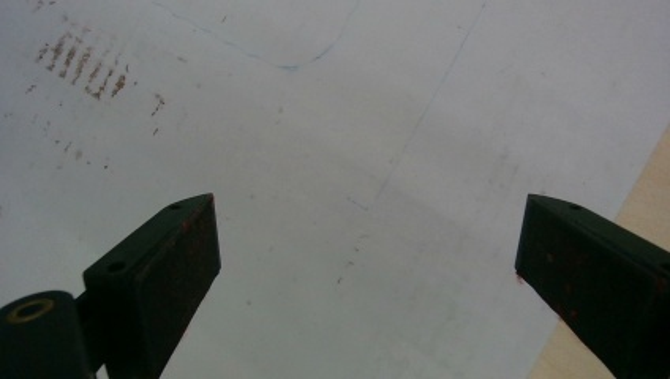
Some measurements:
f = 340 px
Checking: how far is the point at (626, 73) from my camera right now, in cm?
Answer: 20.0 centimeters
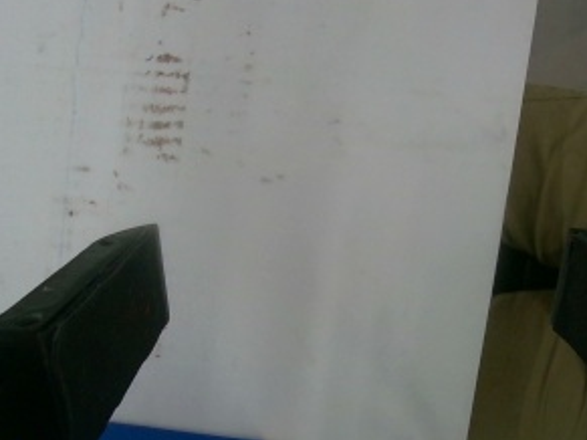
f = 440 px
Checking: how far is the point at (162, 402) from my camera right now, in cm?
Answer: 30.4 centimeters
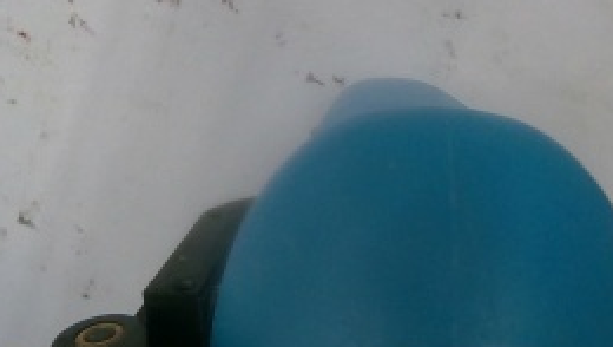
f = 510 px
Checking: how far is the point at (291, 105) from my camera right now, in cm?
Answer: 21.2 centimeters
